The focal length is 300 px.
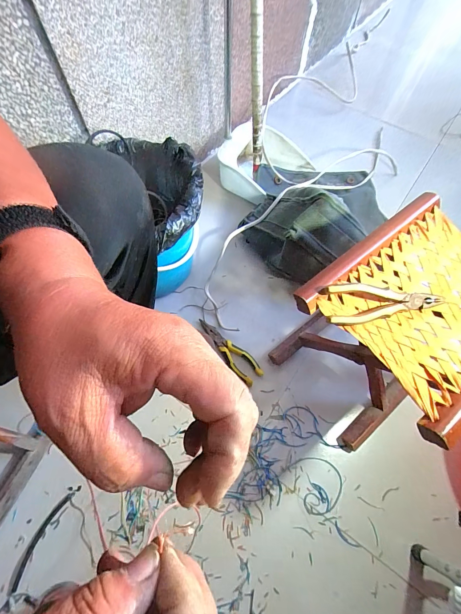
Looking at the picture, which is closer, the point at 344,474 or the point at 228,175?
the point at 344,474

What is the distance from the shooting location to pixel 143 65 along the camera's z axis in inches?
25.23

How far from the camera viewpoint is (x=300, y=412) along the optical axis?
2.038 feet

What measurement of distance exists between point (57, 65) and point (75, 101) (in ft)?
0.199

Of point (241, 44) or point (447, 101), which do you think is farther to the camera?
point (447, 101)

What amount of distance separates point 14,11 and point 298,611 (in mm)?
1014

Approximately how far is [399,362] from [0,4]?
0.726 metres

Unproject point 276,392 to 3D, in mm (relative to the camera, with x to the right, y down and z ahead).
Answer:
(99, 184, 641)

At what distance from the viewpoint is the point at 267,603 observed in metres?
0.485

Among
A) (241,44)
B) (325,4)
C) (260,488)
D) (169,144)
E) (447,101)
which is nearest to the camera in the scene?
(260,488)

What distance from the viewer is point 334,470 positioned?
57.1 centimetres

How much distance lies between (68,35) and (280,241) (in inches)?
21.12

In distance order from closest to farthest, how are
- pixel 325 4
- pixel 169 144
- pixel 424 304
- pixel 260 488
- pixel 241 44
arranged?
pixel 424 304 < pixel 260 488 < pixel 169 144 < pixel 241 44 < pixel 325 4

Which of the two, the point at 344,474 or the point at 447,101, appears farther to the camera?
the point at 447,101

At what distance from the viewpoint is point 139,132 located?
2.353 ft

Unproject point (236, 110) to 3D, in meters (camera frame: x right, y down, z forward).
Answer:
(0.021, -0.650, 0.981)

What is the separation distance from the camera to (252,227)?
761 millimetres

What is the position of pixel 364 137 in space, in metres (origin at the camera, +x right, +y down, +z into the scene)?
(0.448, -0.570, 0.993)

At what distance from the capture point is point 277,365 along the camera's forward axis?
660mm

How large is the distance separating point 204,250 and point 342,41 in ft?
3.257

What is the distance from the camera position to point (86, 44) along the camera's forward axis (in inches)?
20.99

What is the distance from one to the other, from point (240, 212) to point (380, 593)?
0.870 metres

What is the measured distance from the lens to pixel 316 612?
48.1cm
